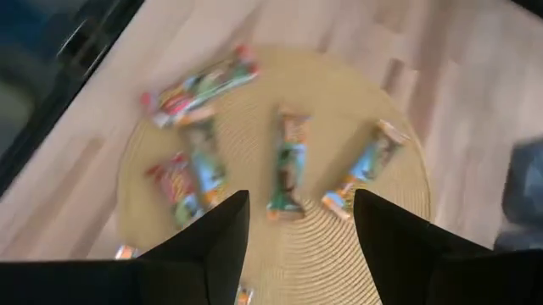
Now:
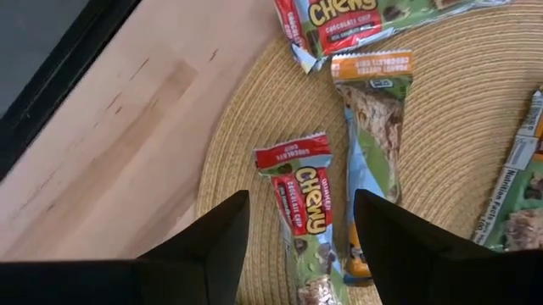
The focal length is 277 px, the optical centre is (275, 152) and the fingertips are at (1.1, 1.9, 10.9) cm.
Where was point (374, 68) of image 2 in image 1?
[197, 116]
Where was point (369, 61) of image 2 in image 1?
[194, 114]
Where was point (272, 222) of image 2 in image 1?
[158, 205]
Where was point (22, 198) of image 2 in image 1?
out of view
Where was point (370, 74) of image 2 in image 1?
[195, 119]
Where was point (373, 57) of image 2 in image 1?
[196, 111]
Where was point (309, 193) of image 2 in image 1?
[175, 180]
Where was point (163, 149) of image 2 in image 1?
[90, 185]
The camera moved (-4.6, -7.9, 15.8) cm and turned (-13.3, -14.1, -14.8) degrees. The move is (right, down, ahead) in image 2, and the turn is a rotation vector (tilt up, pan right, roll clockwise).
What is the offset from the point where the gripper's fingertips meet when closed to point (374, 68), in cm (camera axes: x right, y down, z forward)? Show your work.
Same point in image 1: (197, 116)
Lens distortion: small
Corrected for the turn = (197, 116) rotated by (13.3, 14.1, 14.8) degrees = (284, 39)
Shift in x = 284 − 374 = -90 px
Pixels from centre = 284 − 275 = 9 px
Depth = (focal length × move right − pixels from centre × move ahead) ÷ shift = (277 × (-4.6) − 9 × 15.8) ÷ (-90) = (-1274.2 − 142.2) ÷ (-90) = -1416.4 ÷ (-90) = 15.7 cm
Right of the camera ≈ 5.7 cm
Down from the camera ≈ -4.9 cm
From the fingertips = (right, down, depth) − fingertips = (5.7, -4.9, 15.7) − (1.1, 1.9, 10.9) = (4.6, -6.8, 4.8) cm
Between the fingers? no
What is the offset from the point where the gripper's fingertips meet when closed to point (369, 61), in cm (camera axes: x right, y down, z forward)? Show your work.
Same point in image 1: (194, 114)
Lens distortion: small
Corrected for the turn = (194, 114) rotated by (13.3, 14.1, 14.8) degrees = (282, 36)
Shift in x = 282 − 369 = -87 px
Pixels from centre = 282 − 275 = 7 px
Depth = (focal length × move right − pixels from centre × move ahead) ÷ shift = (277 × (-4.6) − 7 × 15.8) ÷ (-87) = (-1274.2 − 110.6) ÷ (-87) = -1384.8 ÷ (-87) = 15.9 cm
Right of the camera = (x − centre x) × depth ÷ focal length = (369 − 275) × 15.9 ÷ 277 = 5.4 cm
Down from the camera = (y − centre y) × depth ÷ focal length = (61 − 152) × 15.9 ÷ 277 = -5.2 cm
From the fingertips = (right, down, depth) − fingertips = (5.4, -5.2, 15.9) − (1.1, 1.9, 10.9) = (4.3, -7.1, 5.0) cm
Between the fingers? no
